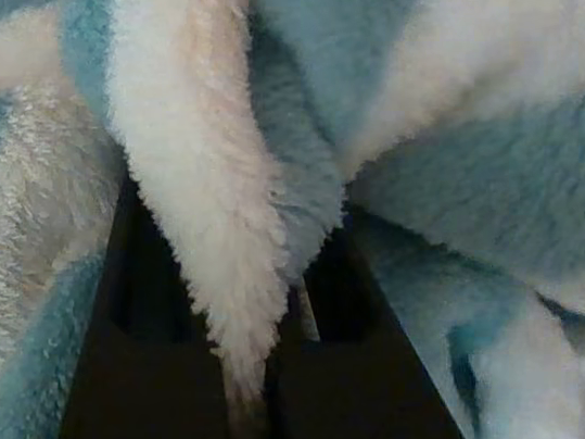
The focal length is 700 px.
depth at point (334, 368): 8 centimetres
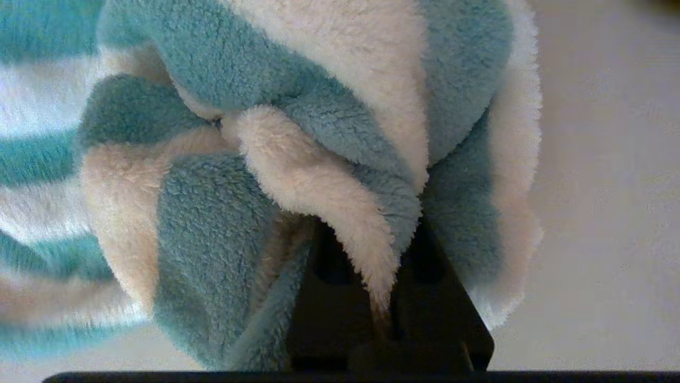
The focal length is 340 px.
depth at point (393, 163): 9 centimetres
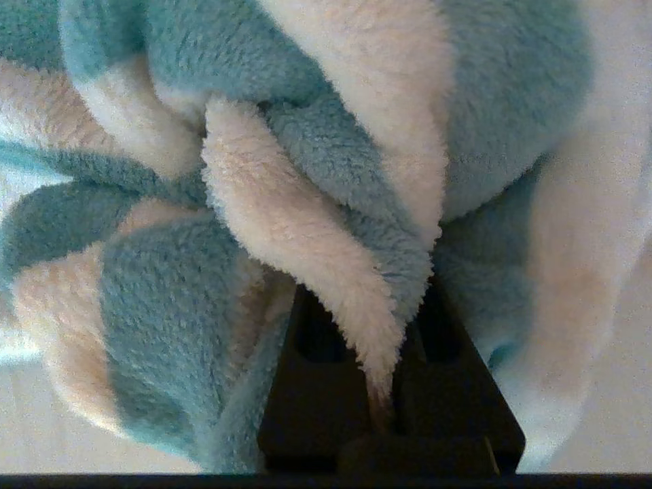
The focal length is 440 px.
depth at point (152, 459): 18 centimetres
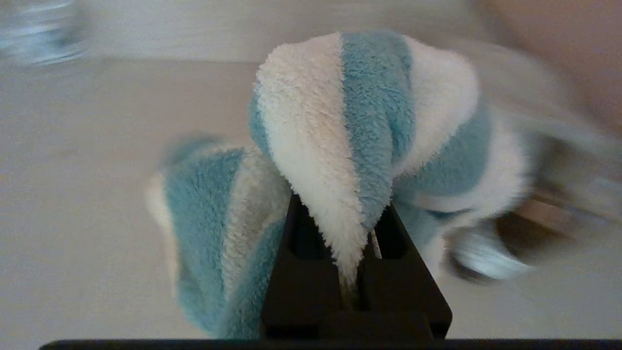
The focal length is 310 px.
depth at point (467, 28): 46 centimetres
